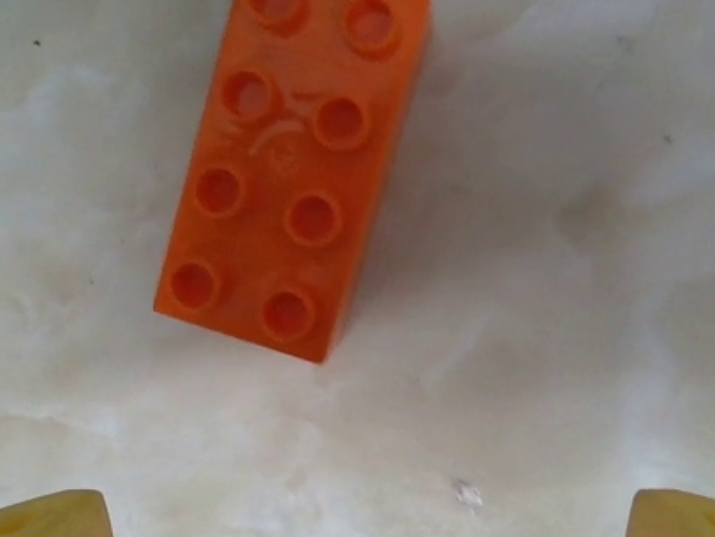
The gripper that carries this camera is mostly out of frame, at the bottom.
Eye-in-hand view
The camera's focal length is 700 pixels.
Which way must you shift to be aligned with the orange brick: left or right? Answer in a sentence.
To reach the orange brick, the hand has to go left.
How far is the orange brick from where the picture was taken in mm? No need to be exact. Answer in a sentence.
The orange brick is at a depth of 110 millimeters.
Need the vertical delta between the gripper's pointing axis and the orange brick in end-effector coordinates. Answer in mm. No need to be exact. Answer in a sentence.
In the eye-in-hand camera, the up/down gap between the gripper's aim and the orange brick is 40 millimeters up.
